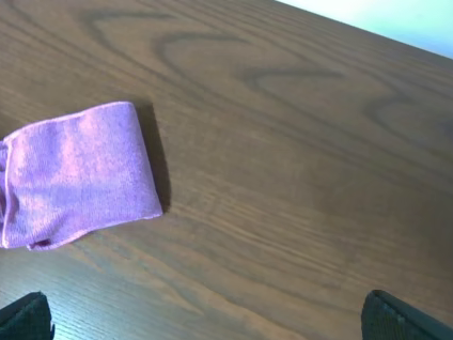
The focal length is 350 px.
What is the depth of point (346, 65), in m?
0.380
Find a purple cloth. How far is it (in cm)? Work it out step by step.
Position in the image: (65, 172)
Edge pixels: (50, 120), (81, 235)
Apparent size = sqrt((81 - 50)^2 + (235 - 120)^2) = 119 px
True size ≈ 11.9 cm
Depth = focal length * true size / apparent size = 350 * 11.9 / 119 = 35.0 cm
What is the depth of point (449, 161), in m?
0.353
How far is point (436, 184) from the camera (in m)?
0.348
